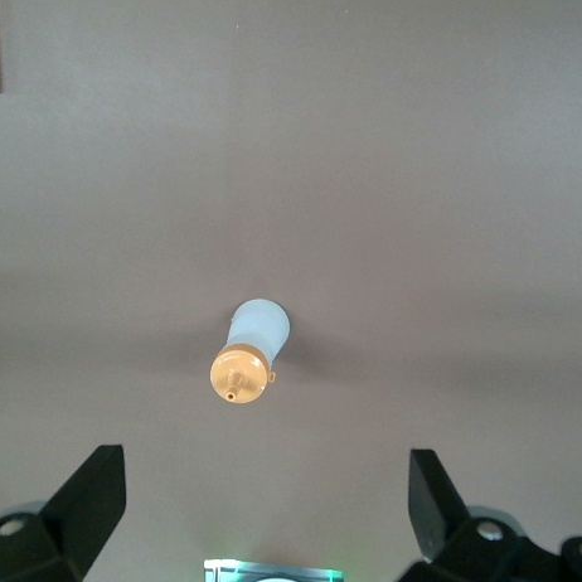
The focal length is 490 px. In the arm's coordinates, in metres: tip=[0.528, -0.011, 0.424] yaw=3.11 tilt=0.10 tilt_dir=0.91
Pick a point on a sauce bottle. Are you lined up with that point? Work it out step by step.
Sauce bottle: at (251, 352)
Spot straight below the gripper: (310, 262)
Gap right in the image ≈ -0.050 m
Gap up in the image ≈ -0.060 m
Image right, in the arm's axes = (cos(yaw), sin(yaw)) = (cos(3.11), sin(3.11)) = (-1.000, 0.032)
Image up, in the arm's axes = (-sin(yaw), cos(yaw)) = (-0.032, -1.000)
Move = gap right × image right + gap up × image up = -0.050 × (-1.000, 0.032) + (-0.060) × (-0.032, -1.000) = (0.052, 0.058) m
New position = tip + move = (0.528, -0.011) + (0.052, 0.058) = (0.580, 0.047) m
Distance to move = √(0.052² + 0.058²) = 0.078 m
Lined up (within 0.02 m)? 0.078 ≥ 0.02, so no
